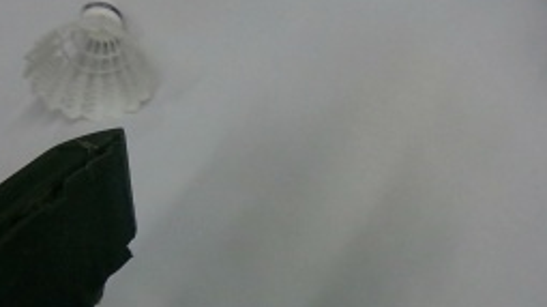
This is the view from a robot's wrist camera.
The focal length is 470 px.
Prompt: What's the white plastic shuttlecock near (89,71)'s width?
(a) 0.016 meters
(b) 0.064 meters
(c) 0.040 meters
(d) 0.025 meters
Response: (b) 0.064 meters

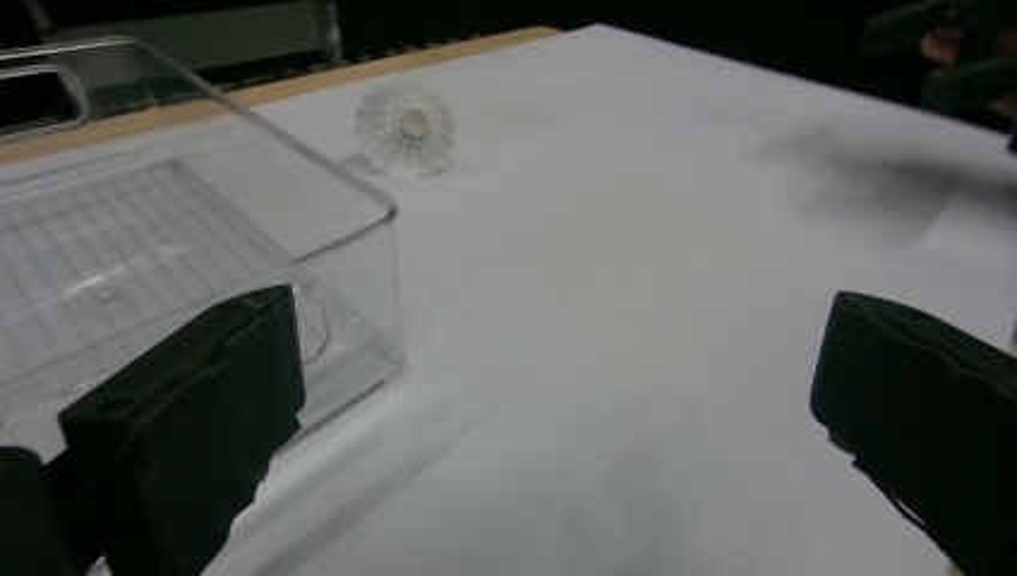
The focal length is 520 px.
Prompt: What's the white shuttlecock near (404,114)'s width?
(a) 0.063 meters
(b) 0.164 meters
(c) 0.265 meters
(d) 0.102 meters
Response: (a) 0.063 meters

